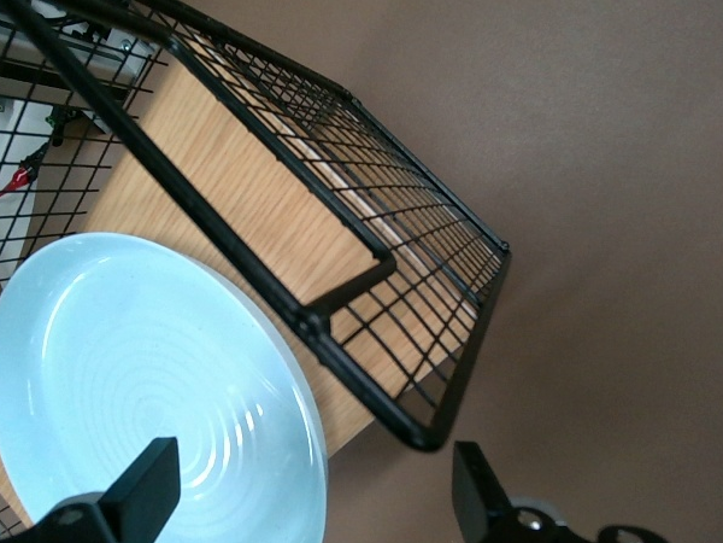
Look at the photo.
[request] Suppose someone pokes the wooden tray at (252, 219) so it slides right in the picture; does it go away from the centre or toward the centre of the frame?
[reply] toward the centre
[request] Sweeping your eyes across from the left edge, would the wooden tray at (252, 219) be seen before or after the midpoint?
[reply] before
